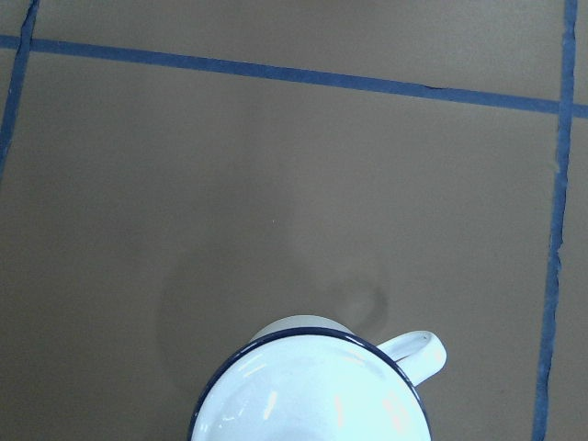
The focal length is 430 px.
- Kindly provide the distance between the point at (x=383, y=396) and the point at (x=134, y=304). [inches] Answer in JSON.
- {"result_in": 7.3}
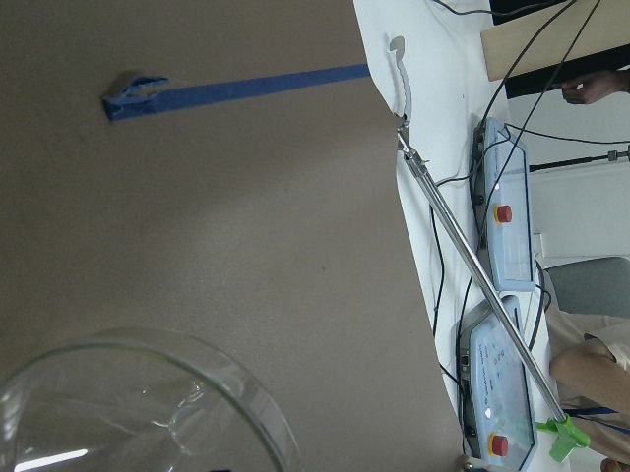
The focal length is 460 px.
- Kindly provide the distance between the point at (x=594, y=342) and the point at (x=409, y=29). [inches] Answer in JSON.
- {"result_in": 33.2}
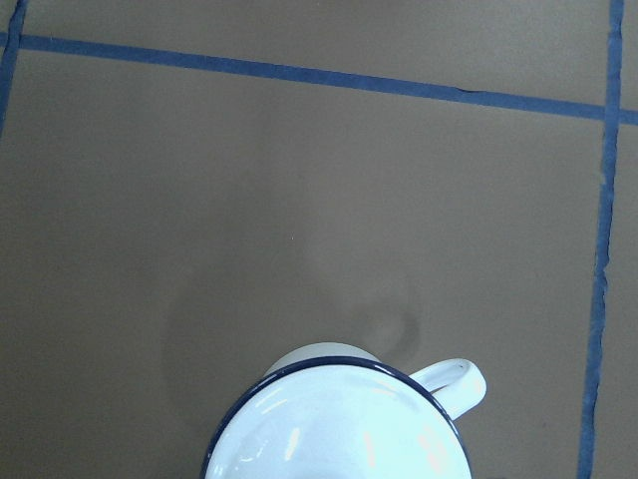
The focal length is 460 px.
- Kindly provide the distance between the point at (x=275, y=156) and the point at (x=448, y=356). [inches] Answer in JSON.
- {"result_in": 6.5}
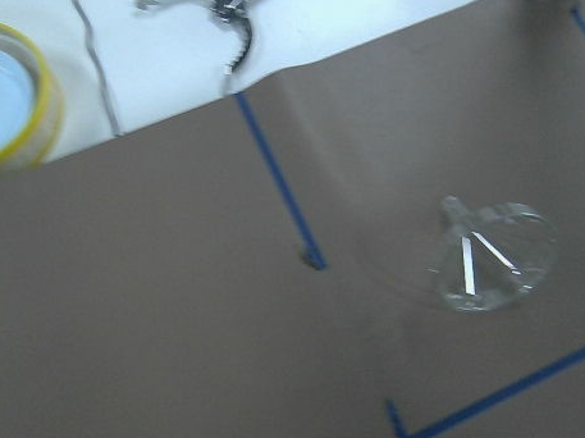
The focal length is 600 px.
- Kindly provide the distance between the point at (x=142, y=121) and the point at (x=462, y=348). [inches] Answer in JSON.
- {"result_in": 17.3}
